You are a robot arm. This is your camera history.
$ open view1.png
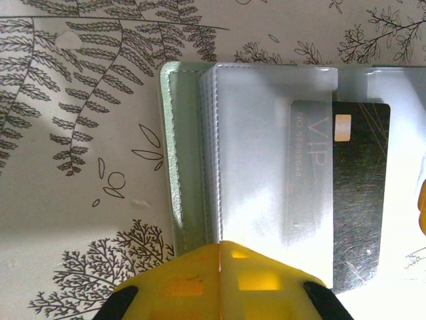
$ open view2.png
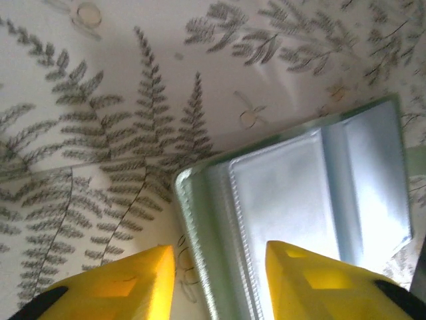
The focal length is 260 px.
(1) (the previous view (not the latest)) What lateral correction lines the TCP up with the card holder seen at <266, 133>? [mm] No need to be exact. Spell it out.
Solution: Seventeen millimetres right.
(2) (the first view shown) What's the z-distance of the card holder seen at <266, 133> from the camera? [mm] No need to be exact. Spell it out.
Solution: Ninety-four millimetres.
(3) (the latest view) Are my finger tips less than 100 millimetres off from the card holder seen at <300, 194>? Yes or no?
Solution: Yes.
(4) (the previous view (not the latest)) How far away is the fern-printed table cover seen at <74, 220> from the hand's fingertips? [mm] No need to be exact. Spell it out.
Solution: Fifty-one millimetres.
